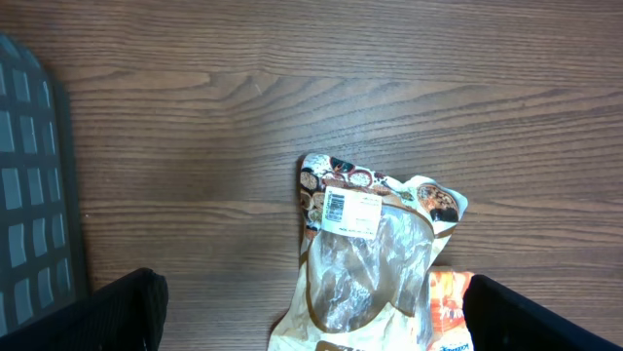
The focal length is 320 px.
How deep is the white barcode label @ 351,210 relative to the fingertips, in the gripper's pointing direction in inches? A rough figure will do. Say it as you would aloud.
six inches
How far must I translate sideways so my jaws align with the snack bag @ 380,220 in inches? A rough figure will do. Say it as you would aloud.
right: two inches
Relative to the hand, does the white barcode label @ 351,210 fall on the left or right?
right
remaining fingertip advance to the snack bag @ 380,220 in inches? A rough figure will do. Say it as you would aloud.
six inches
